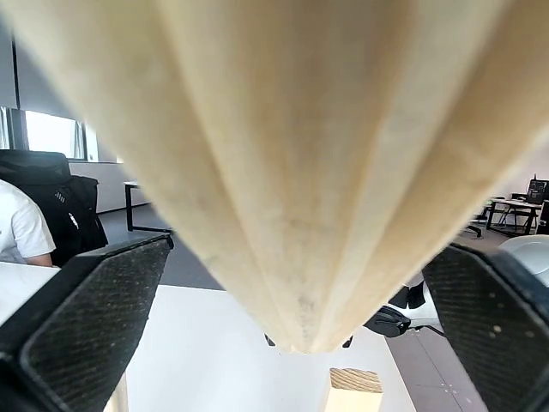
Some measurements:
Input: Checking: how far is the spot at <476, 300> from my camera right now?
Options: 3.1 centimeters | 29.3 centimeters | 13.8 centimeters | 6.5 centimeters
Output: 6.5 centimeters
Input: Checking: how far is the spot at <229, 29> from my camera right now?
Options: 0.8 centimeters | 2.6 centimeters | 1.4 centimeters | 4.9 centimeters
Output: 4.9 centimeters
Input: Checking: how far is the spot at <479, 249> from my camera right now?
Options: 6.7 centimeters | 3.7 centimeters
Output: 6.7 centimeters
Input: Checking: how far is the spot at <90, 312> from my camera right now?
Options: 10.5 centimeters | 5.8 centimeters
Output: 5.8 centimeters
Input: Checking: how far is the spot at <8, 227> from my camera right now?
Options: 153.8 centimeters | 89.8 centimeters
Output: 89.8 centimeters
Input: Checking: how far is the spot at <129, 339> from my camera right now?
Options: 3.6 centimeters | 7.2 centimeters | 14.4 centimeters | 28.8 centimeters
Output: 7.2 centimeters
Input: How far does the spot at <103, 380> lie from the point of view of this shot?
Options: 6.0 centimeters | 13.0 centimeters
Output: 6.0 centimeters
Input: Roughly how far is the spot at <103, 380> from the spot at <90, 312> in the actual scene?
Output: 1.7 centimeters.
